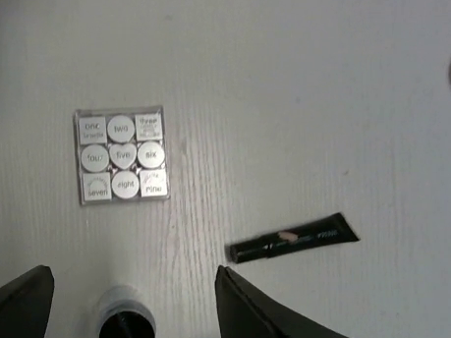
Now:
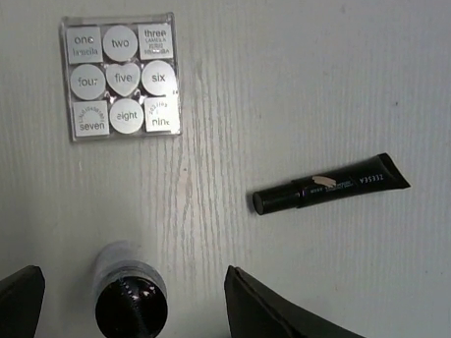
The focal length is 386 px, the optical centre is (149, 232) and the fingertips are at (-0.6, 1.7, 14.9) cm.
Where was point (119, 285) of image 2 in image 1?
[117, 318]
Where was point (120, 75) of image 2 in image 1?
[120, 152]
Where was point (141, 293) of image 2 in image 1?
[135, 323]
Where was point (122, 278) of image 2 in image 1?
[120, 312]
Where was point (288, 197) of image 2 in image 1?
[258, 249]
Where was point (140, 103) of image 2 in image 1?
[136, 174]
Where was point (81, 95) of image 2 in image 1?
[89, 168]
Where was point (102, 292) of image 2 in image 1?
[104, 324]
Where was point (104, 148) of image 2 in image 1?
[107, 210]
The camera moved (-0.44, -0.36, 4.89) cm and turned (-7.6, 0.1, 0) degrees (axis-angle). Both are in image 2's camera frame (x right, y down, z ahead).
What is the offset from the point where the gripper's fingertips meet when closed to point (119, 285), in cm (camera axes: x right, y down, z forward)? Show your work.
Match in image 1: (117, 318)
Lens distortion: small
Corrected for the turn = (117, 318) rotated by (7.6, -0.1, 0) degrees = (117, 266)
Disparity in y = 266 - 285 = -19 px
Pixels from centre = 266 - 232 = 34 px
Depth = (focal length × move down - pixels from centre × move ahead) / disparity = (386 × (-0.36) - 34 × 4.89) / (-19) = (-138.96 - 166.26) / (-19) = -305.22 / (-19) = 16.1 cm
Right of the camera = (x - centre x) × depth / focal length = (119 - 149) × 16.1 / 386 = -1.3 cm
Down from the camera = (y - centre y) × depth / focal length = (285 - 232) × 16.1 / 386 = 2.2 cm
Offset = (right, down, depth) - fingertips = (-1.3, 2.2, 16.1) - (-0.6, 1.7, 14.9) = (-0.7, 0.5, 1.2) cm
Is that point where the fingertips would close? maybe
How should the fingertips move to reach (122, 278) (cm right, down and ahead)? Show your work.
Match in image 1: (120, 312)
Lens distortion: small
Corrected for the turn = (120, 312) rotated by (7.6, -0.1, 0) degrees = (120, 260)
Disparity in y = 260 - 278 = -18 px
Pixels from centre = 260 - 232 = 28 px
Depth = (focal length × move down - pixels from centre × move ahead) / disparity = (386 × (-0.36) - 28 × 4.89) / (-18) = (-138.96 - 136.92) / (-18) = -275.88 / (-18) = 15.3 cm
Right of the camera = (x - centre x) × depth / focal length = (122 - 149) × 15.3 / 386 = -1.1 cm
Down from the camera = (y - centre y) × depth / focal length = (278 - 232) × 15.3 / 386 = 1.8 cm
Offset = (right, down, depth) - fingertips = (-1.1, 1.8, 15.3) - (-0.6, 1.7, 14.9) = (-0.5, 0.1, 0.4) cm
Is that point where the fingertips would close? yes
